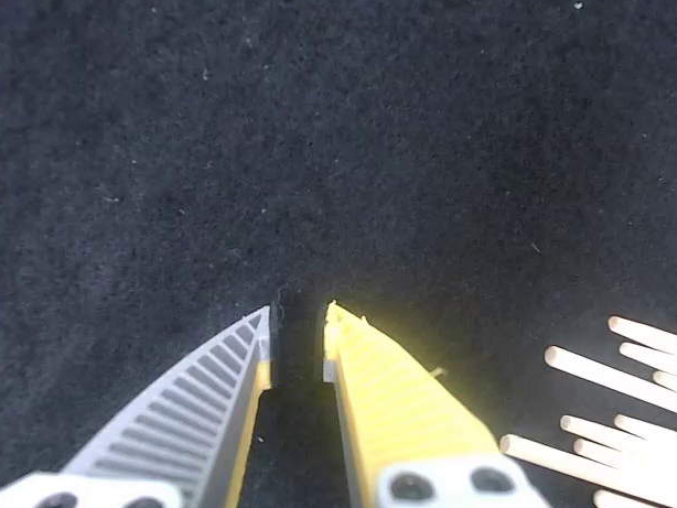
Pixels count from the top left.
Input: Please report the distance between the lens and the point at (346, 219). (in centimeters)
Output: It's 13.1cm away.
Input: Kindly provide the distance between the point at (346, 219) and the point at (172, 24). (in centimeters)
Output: That's roughly 6.4cm.
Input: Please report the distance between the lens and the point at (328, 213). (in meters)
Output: Its depth is about 0.130m.
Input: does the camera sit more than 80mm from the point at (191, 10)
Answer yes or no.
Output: yes
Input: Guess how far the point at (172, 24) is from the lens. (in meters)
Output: 0.120m.
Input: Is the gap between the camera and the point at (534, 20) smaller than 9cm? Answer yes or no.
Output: no
